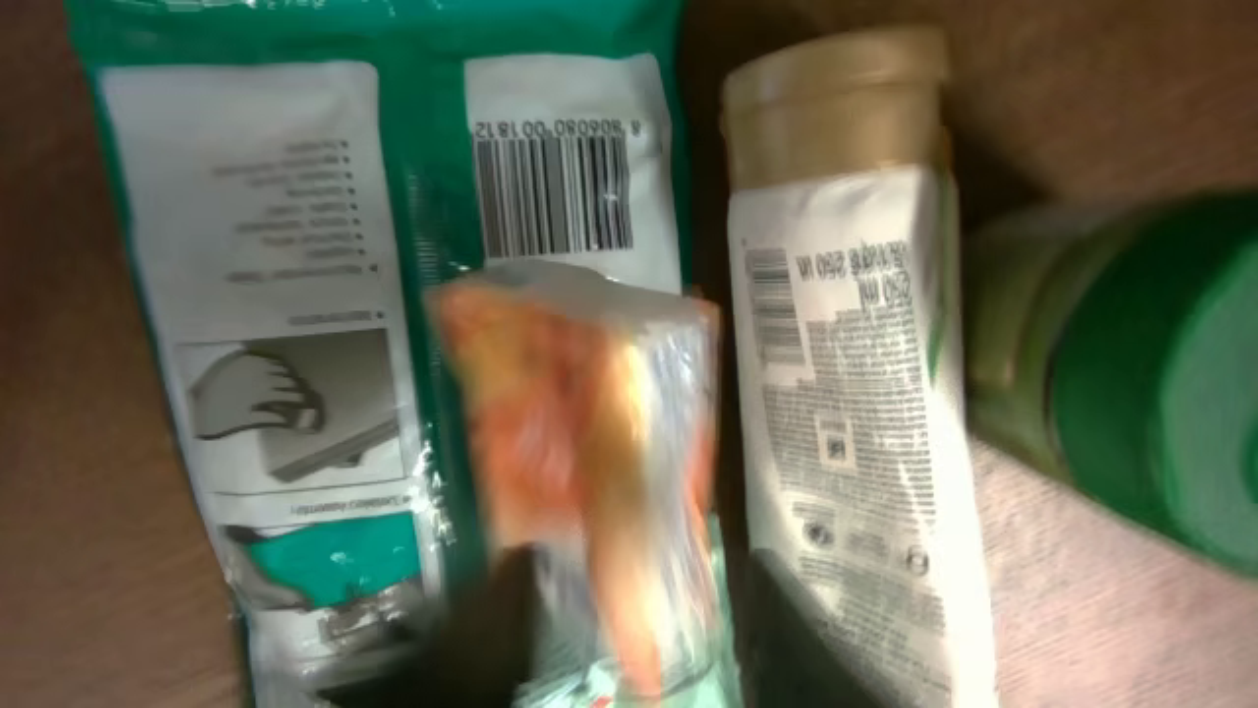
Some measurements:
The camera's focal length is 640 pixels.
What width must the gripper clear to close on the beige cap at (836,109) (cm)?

Around 2.6 centimeters.

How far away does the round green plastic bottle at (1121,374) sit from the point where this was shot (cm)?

Around 10.3 centimeters.

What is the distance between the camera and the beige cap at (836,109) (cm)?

Around 12.3 centimeters.

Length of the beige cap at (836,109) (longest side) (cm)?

Around 4.3 centimeters.

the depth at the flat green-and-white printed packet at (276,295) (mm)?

Around 152 millimeters.

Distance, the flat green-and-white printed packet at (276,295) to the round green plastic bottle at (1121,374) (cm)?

Around 17.2 centimeters.

